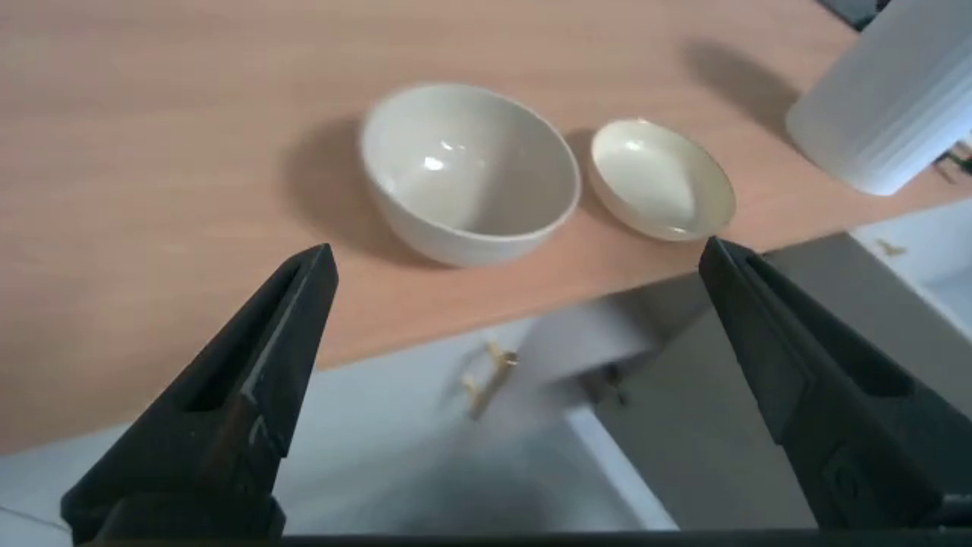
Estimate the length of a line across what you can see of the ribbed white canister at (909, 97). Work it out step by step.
True span ≈ 13.4 cm
Edges: (854, 47), (957, 141)
Apparent span = √((957 − 854)² + (141 − 47)²) = 139 px
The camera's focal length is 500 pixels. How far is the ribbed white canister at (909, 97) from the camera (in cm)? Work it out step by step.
Distance from the camera = focal length × true span ÷ apparent span = 500 × 13.4 ÷ 139 = 48.2 cm
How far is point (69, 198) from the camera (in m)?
0.292
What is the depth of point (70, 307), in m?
0.254
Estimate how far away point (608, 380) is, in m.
0.966
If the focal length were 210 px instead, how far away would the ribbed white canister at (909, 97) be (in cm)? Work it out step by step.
Distance from the camera = focal length × true span ÷ apparent span = 210 × 13.4 ÷ 139 = 20.2 cm
